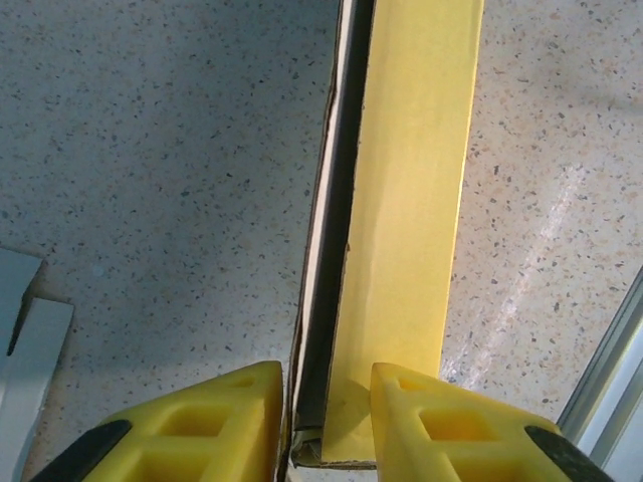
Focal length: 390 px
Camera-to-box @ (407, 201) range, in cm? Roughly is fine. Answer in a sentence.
Its depth is about 9 cm.
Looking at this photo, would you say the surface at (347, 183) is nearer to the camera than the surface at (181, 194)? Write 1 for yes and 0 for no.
1
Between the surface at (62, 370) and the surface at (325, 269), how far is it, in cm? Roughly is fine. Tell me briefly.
Best guess: 23 cm.
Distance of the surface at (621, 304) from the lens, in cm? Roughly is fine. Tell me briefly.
Approximately 22 cm.
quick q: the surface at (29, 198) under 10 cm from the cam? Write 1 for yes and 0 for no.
0
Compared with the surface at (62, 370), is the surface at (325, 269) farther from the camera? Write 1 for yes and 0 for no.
0
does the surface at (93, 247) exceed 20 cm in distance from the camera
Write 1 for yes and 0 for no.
1
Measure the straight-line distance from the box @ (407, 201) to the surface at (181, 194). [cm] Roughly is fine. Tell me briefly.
Looks like 18 cm.
